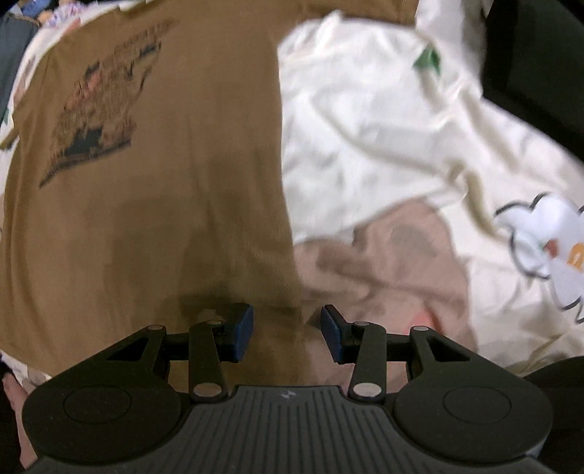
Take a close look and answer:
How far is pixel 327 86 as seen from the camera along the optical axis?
200mm

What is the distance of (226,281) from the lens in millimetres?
184

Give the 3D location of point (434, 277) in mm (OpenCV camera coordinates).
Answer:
(92, 19, 154)

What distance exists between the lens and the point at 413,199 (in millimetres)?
174

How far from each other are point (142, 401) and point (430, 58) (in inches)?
11.88

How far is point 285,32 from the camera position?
22.0 cm

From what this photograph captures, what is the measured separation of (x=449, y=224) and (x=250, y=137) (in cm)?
16.4

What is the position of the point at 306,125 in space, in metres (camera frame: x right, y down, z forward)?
(0.014, -0.095, 0.198)

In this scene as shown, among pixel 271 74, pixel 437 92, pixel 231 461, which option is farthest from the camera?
pixel 271 74

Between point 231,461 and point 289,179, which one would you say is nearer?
point 231,461

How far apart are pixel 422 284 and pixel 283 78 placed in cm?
20.1

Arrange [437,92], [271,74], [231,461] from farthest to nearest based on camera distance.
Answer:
[271,74] → [437,92] → [231,461]

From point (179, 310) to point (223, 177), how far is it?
4.19 inches

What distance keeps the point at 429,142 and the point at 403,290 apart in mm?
108

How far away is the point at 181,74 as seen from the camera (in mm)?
234

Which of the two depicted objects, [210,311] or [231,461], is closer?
[231,461]

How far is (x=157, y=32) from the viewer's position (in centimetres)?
26.7

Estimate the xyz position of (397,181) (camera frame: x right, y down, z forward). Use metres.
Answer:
(0.078, -0.047, 0.180)

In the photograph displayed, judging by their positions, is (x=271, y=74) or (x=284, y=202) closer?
(x=284, y=202)

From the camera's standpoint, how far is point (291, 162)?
7.70 inches

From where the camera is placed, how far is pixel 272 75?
0.684 feet

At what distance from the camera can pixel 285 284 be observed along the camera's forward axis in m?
0.175

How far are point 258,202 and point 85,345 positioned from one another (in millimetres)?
219
